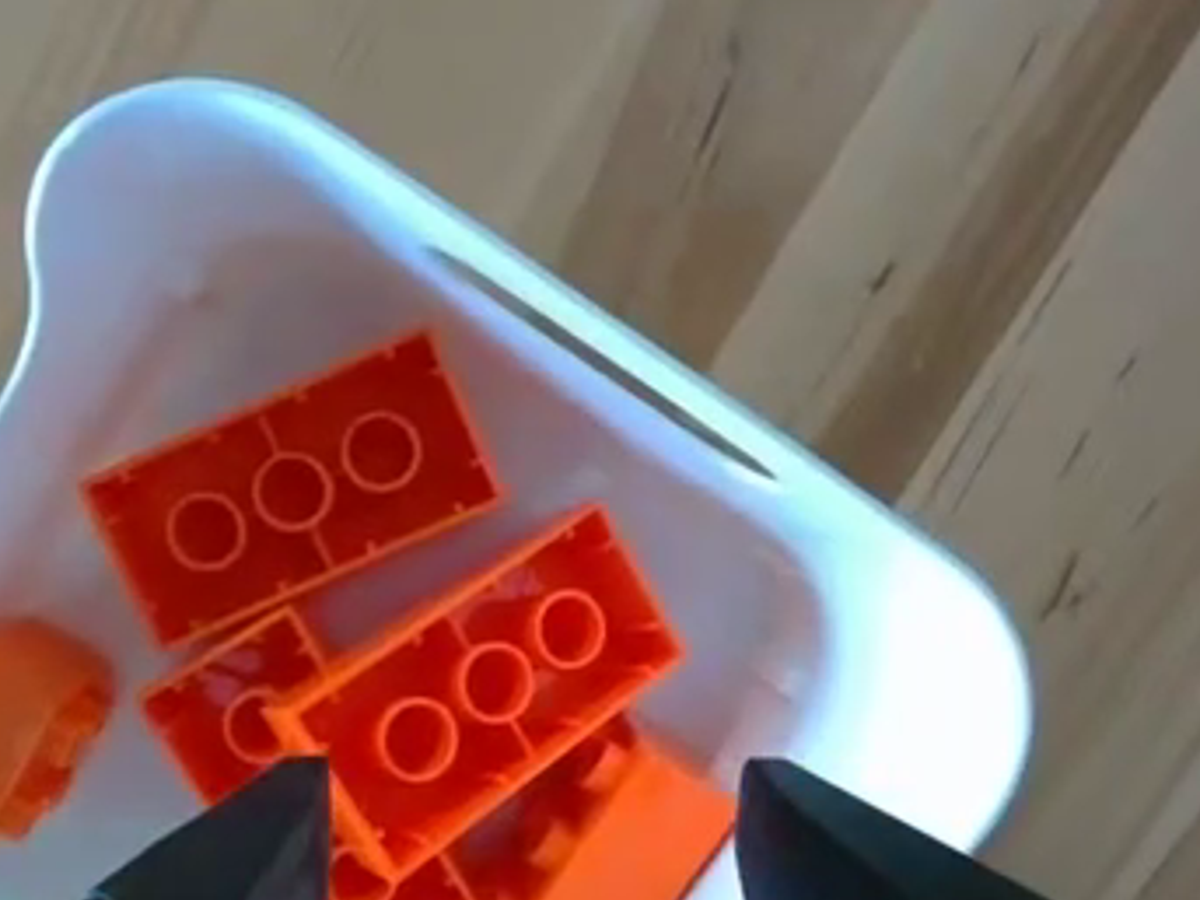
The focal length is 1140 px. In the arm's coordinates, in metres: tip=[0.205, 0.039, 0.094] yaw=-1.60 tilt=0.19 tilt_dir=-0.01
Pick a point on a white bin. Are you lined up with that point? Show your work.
White bin: pixel (243, 253)
Going straight down, the gripper lands at: (514, 658)
Error right in the picture ≈ -0.048 m
Error up in the picture ≈ 0.071 m
Picture right, in the arm's axes = (cos(yaw), sin(yaw)) = (cos(-1.60), sin(-1.60)) = (-0.029, -1.000)
Picture up, in the arm's axes = (-sin(yaw), cos(yaw)) = (1.000, -0.029)
Move = error right × picture right + error up × picture up = -0.048 × (-0.029, -1.000) + 0.071 × (1.000, -0.029) = (0.072, 0.046) m
Target = tip + move = (0.205, 0.039) + (0.072, 0.046) = (0.277, 0.085) m
Length of the move = √(0.072² + 0.046²) = 0.085 m
Lined up (within 0.02 m)? 0.085 ≥ 0.02, so no
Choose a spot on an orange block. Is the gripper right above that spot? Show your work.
Orange block: pixel (320, 481)
Going straight down, the gripper lands at: (514, 658)
Error right in the picture ≈ -0.032 m
Error up in the picture ≈ 0.030 m
Picture right, in the arm's axes = (cos(yaw), sin(yaw)) = (cos(-1.60), sin(-1.60)) = (-0.029, -1.000)
Picture up, in the arm's axes = (-sin(yaw), cos(yaw)) = (1.000, -0.029)
Move = error right × picture right + error up × picture up = -0.032 × (-0.029, -1.000) + 0.030 × (1.000, -0.029) = (0.031, 0.031) m
Target = tip + move = (0.205, 0.039) + (0.031, 0.031) = (0.236, 0.070) m
Length of the move = √(0.031² + 0.031²) = 0.044 m
Lined up (within 0.02 m)? 0.044 ≥ 0.02, so no
